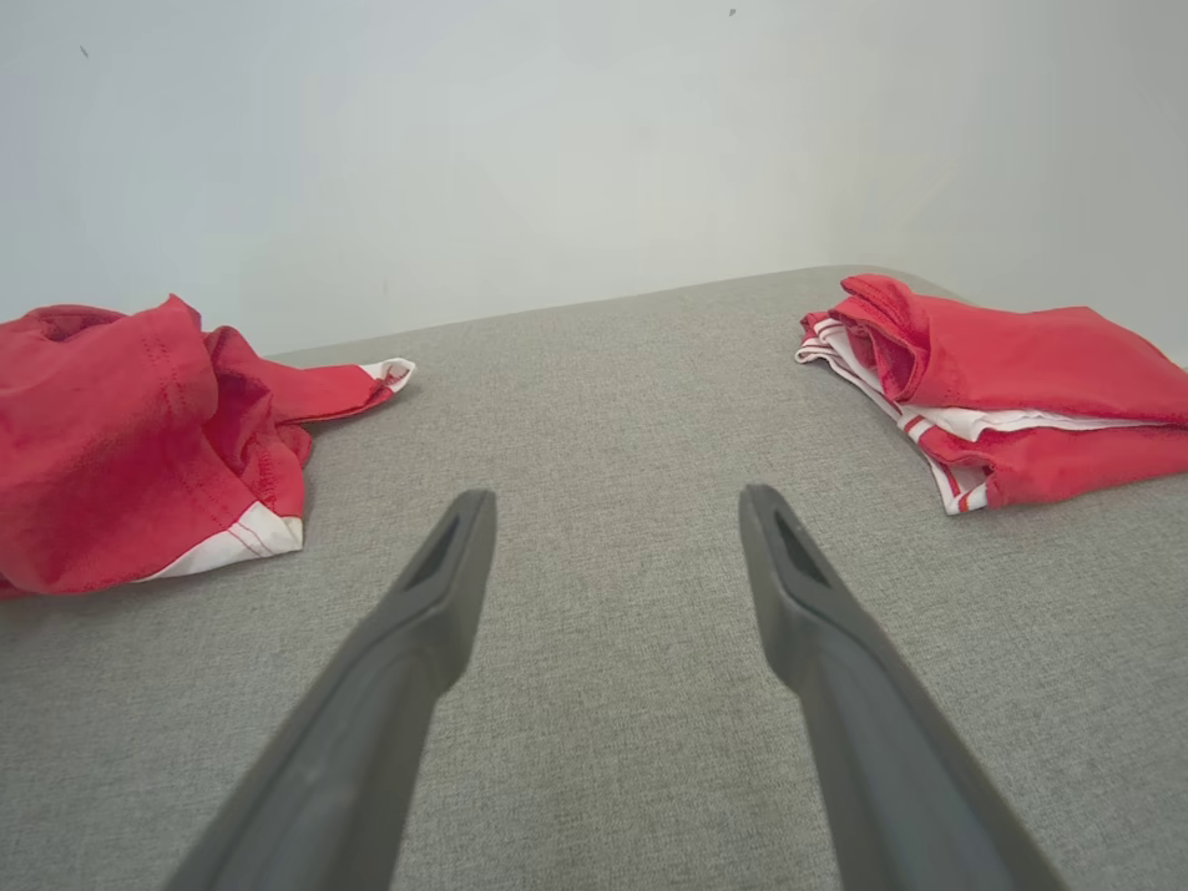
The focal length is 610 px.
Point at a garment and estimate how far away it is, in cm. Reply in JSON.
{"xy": [66, 444], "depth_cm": 20.9}
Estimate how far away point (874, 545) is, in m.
0.24
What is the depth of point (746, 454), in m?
0.28
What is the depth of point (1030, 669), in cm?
19.7
